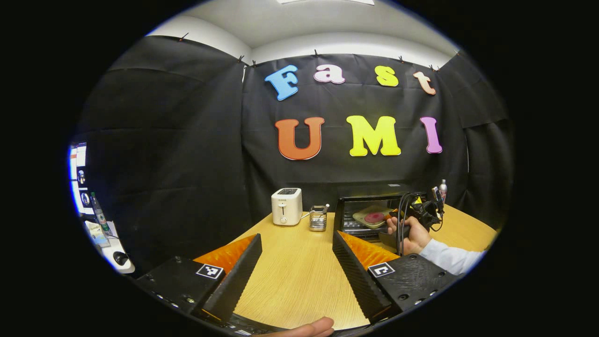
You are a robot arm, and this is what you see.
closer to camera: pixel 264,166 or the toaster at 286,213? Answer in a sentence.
Looking at pixel 264,166 and the toaster at 286,213, what sits nearer the lens is the toaster at 286,213.

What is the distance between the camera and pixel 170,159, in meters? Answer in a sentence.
The z-distance from the camera to pixel 170,159 is 0.510 meters.

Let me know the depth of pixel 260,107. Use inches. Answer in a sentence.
The range from the camera to pixel 260,107 is 35.8 inches.

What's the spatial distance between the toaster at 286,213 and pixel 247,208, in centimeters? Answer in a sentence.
The straight-line distance between the toaster at 286,213 and pixel 247,208 is 45.4 centimeters.

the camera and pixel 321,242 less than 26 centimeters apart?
no

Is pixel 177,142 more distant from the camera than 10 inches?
yes

